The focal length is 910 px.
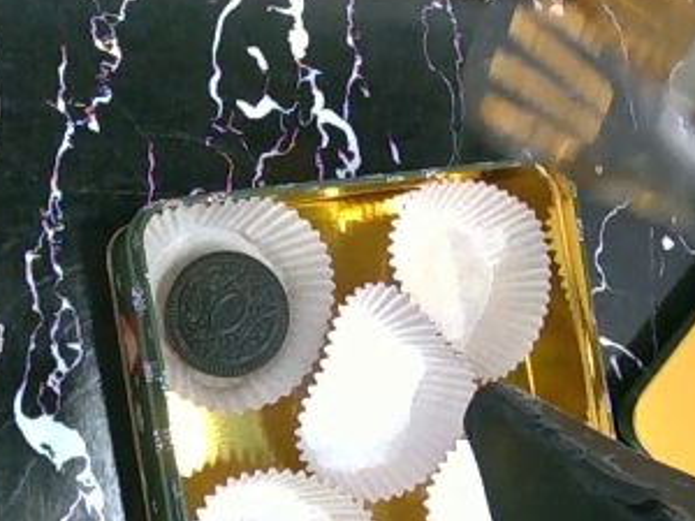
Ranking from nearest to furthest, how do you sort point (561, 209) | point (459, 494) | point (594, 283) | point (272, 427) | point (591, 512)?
point (591, 512) < point (272, 427) < point (459, 494) < point (561, 209) < point (594, 283)

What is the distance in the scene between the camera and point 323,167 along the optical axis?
1.217ft

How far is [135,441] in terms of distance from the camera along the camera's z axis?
32.1 centimetres

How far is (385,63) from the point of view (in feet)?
1.27

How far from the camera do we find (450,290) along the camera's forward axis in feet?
1.15

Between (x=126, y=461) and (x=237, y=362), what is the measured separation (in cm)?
5.7

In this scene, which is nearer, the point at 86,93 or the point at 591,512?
the point at 591,512

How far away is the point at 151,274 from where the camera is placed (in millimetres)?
309

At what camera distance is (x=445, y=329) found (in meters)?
0.35

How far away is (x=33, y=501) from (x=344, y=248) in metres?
0.14

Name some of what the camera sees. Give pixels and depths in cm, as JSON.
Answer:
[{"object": "black cookie", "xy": [225, 309], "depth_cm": 32.5}]

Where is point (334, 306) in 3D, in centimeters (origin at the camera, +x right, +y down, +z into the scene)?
(-0.5, 1.7, 33.1)

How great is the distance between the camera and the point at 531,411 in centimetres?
13.4

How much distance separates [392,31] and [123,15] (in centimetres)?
11.5

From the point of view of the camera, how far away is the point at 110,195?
1.094ft

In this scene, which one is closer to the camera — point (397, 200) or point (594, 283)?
point (397, 200)

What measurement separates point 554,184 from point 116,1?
0.600ft

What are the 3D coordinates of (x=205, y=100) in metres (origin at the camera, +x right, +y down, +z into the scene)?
(-0.057, -0.063, 0.353)
